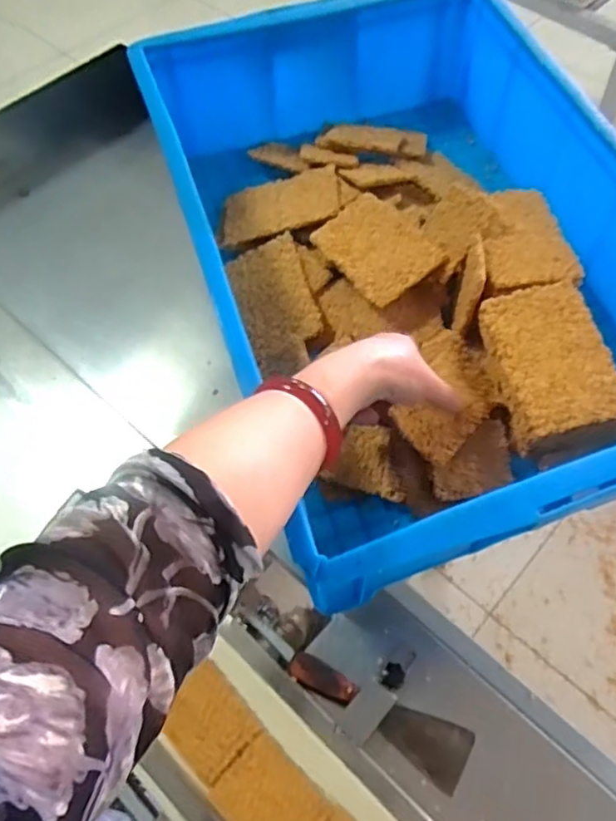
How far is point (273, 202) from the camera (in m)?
0.729
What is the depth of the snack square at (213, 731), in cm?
57.2
